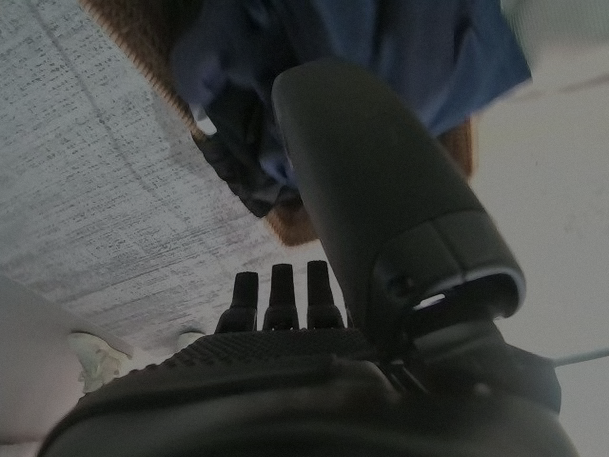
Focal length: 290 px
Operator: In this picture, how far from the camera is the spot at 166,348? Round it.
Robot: 107 centimetres.
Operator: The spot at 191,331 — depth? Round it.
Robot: 102 centimetres.
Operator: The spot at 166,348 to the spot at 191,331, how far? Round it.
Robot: 15 centimetres.
